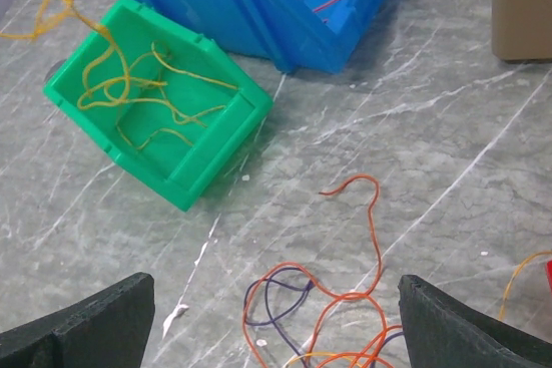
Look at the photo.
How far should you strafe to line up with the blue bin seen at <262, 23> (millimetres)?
Left: 17 millimetres
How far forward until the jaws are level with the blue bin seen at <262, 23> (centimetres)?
~25.9 centimetres
